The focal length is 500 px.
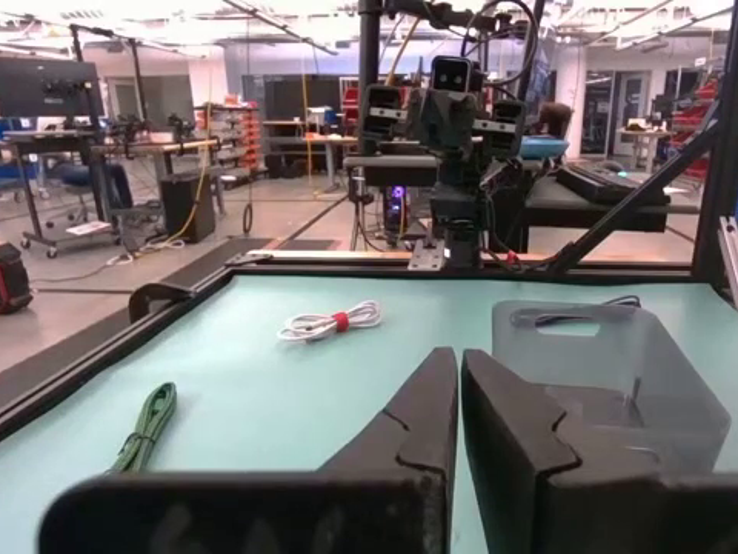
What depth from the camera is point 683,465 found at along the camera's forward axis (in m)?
0.311

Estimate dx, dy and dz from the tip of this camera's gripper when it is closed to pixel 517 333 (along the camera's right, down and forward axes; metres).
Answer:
(0.129, 0.036, 0.379)

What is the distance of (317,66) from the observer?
15.450ft

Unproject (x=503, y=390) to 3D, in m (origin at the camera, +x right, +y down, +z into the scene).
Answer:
(0.023, 0.019, 0.082)

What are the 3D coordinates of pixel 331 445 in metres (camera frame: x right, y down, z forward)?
(-0.030, 0.138, 0.411)

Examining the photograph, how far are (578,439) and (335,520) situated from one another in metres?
0.042

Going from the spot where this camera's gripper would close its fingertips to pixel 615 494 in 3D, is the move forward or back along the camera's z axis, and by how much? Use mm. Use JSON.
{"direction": "back", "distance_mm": 67}

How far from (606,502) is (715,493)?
0.011 metres

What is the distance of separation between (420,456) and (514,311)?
1.471ft

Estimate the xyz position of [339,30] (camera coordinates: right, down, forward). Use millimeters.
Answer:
(-265, -2243, 4566)

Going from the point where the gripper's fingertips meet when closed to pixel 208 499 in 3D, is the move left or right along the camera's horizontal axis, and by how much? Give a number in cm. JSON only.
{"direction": "left", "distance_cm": 3.2}

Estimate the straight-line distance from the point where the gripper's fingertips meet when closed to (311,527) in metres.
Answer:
0.076

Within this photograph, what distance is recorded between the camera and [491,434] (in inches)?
3.08

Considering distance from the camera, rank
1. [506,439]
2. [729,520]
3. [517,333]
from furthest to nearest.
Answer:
[517,333]
[506,439]
[729,520]

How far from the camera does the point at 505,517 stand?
0.071 metres

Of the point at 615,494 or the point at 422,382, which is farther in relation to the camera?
the point at 422,382

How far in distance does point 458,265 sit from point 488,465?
2.378 feet

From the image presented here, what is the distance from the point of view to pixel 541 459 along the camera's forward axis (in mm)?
60

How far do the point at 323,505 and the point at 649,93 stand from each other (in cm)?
509.7

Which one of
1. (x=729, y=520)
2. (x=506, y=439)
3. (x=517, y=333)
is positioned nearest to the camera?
(x=729, y=520)

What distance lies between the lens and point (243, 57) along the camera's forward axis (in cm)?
470.5

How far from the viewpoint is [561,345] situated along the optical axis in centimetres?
47.8

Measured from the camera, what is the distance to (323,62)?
4697 mm

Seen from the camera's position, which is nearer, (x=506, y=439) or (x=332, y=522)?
(x=332, y=522)

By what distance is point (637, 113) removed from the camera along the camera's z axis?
425.1 cm

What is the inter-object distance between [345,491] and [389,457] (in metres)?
0.027

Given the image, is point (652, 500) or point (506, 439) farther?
point (506, 439)
